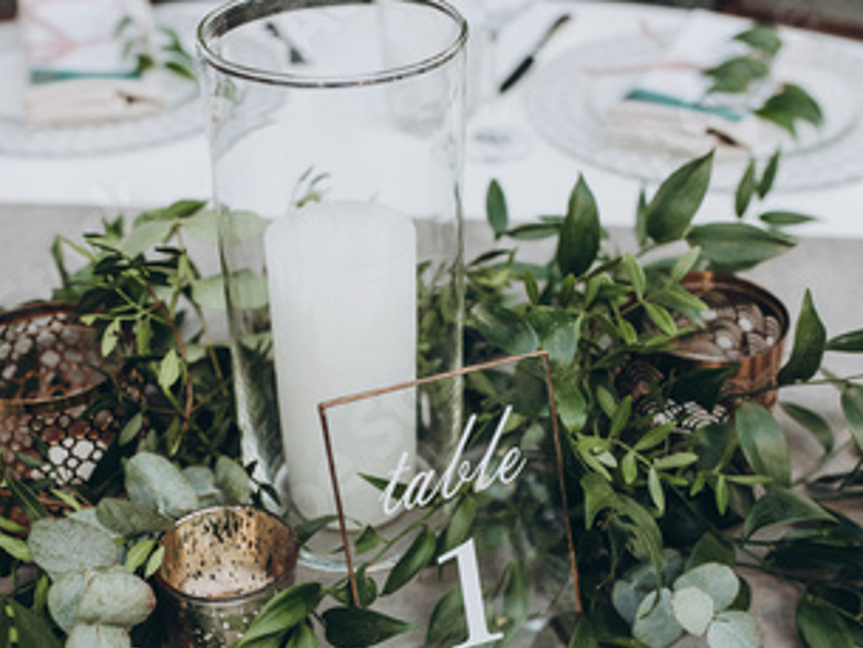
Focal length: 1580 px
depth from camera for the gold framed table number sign Roughly 27.5 inches
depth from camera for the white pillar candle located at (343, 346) Roughly 28.5 inches
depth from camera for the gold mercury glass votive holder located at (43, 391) Roughly 31.8 inches
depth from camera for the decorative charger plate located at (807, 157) Roughly 42.3 inches
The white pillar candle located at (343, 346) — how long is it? Roughly 5.7 inches
